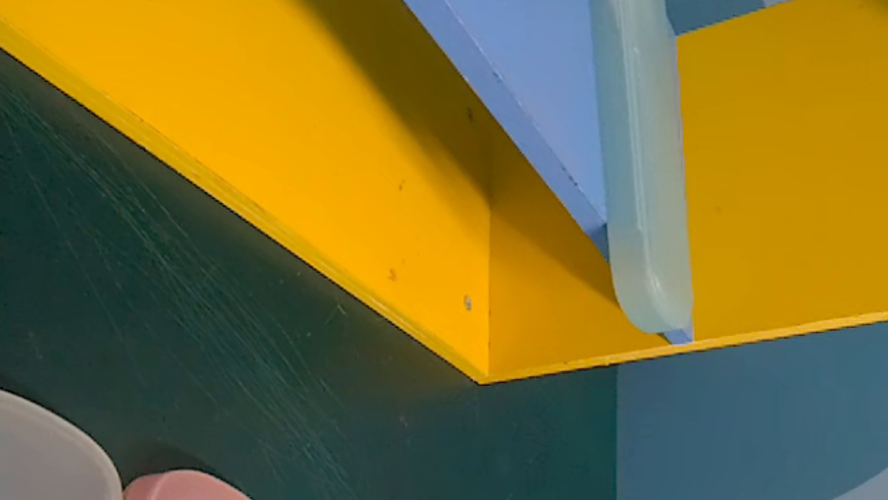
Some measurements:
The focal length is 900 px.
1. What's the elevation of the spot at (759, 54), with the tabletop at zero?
19.2 cm.
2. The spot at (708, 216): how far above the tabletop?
15.5 cm.
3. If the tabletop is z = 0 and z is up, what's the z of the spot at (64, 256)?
0.0 cm.
